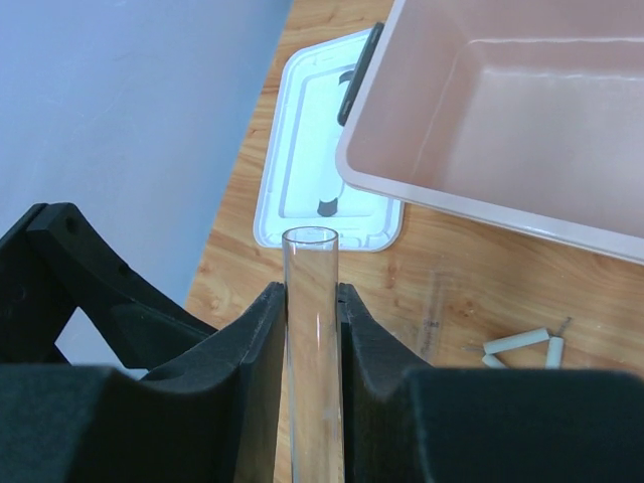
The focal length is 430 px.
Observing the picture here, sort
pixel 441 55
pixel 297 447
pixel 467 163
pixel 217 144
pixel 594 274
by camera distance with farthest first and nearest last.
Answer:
pixel 217 144 → pixel 467 163 → pixel 441 55 → pixel 594 274 → pixel 297 447

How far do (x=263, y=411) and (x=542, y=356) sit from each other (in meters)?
0.34

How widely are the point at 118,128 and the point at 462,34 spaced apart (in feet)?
1.46

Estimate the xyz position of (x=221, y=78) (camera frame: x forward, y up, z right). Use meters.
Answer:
(0.683, 0.257, -0.158)

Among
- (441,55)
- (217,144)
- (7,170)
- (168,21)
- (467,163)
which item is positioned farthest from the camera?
(217,144)

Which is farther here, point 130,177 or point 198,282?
point 198,282

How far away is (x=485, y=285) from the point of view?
1.352 feet

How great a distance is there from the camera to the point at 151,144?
62.2 centimetres

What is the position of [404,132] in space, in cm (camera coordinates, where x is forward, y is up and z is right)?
(40.9, 10.4, 7.8)

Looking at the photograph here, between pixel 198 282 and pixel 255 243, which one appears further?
pixel 198 282

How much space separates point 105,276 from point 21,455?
0.19 m

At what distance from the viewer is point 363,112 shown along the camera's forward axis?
0.36 metres

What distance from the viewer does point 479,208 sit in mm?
285

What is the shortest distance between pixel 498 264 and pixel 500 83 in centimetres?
19.4

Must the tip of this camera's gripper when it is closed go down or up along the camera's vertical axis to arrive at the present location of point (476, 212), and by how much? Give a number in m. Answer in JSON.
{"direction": "up", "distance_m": 0.038}

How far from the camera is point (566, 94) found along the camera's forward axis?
0.41 meters

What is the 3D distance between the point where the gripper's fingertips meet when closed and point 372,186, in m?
0.20

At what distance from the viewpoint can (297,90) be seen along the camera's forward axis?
2.061ft

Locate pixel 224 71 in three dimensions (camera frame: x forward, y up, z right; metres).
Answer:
(0.685, 0.269, -0.153)

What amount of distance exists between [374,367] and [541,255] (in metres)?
0.37

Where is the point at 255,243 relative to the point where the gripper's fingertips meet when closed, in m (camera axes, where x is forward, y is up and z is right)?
(0.461, 0.017, -0.090)

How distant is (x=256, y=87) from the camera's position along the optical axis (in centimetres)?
73.8

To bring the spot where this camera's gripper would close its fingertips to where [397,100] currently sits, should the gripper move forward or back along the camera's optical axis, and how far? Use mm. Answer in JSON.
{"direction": "forward", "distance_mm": 242}

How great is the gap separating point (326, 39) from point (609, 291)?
0.49 metres

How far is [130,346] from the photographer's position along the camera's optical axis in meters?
0.22

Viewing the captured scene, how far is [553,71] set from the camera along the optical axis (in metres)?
0.41

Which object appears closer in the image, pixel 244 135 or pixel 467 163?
pixel 467 163
